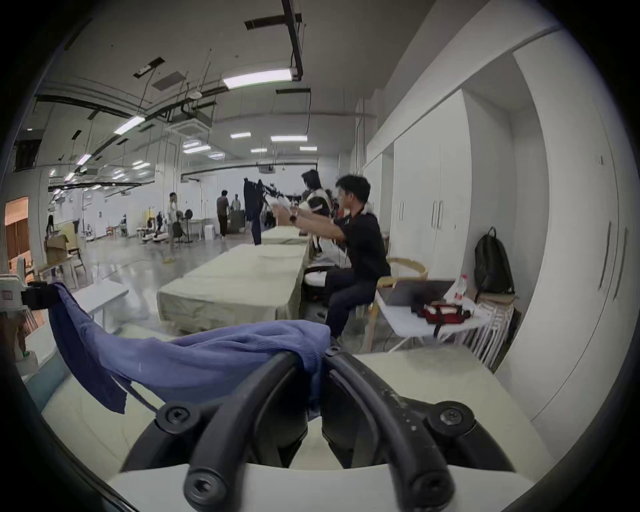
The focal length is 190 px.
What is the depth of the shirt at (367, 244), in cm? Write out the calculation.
Real span ≈ 26.7 cm
Opposite edges: (347, 253), (382, 239)
Span in pixels = √((382 − 347)² + (253 − 239)²) = 38 px
Distance = focal length × real span ÷ span in pixels = 190 × 26.7 ÷ 38 = 133.5 cm
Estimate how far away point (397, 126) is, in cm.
238.4
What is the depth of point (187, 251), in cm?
434.3
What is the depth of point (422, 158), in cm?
178.2
